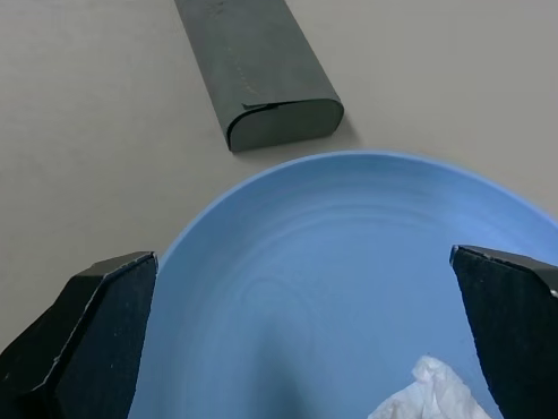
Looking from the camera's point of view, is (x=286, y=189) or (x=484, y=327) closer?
(x=484, y=327)

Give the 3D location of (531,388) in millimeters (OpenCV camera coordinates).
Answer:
(41, 30, 74)

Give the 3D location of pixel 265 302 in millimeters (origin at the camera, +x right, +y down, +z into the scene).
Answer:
(-5, 30, 143)

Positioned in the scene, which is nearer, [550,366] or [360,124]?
[550,366]

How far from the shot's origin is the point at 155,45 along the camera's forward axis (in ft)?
0.69

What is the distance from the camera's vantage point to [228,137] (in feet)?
0.56

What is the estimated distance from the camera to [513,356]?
79mm

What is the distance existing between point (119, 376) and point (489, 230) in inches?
5.51

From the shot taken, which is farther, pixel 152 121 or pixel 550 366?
pixel 152 121

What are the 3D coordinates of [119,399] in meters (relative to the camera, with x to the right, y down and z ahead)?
(-0.027, 0.032, 0.074)

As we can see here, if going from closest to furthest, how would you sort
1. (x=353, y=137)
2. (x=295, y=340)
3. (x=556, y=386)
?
(x=556, y=386)
(x=295, y=340)
(x=353, y=137)

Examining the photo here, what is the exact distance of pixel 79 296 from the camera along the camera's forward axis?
0.220ft

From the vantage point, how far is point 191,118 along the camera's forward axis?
7.43 inches

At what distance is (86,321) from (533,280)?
0.231ft

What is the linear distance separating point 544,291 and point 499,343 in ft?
0.05

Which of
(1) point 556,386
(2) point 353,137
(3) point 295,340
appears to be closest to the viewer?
(1) point 556,386

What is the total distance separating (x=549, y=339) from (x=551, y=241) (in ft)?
0.32

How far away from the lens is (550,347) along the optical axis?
0.231 feet

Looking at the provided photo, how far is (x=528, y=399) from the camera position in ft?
0.25

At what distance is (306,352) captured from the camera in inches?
5.31

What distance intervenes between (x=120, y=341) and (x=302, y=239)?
3.66 inches

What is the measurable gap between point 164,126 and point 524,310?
14.8 cm

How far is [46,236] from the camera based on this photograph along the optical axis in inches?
5.72
